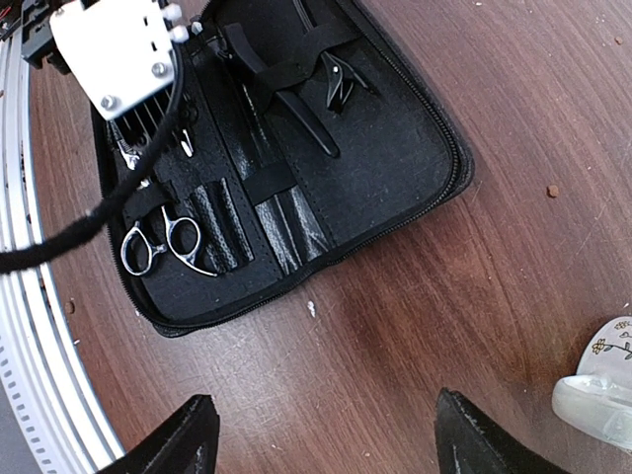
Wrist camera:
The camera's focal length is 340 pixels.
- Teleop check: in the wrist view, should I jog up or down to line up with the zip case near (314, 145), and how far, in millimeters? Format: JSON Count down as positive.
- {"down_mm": -60}
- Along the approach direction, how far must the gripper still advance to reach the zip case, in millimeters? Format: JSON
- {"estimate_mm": 123}
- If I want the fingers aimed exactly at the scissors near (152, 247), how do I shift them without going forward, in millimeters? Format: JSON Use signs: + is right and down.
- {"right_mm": -107, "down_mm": -3}
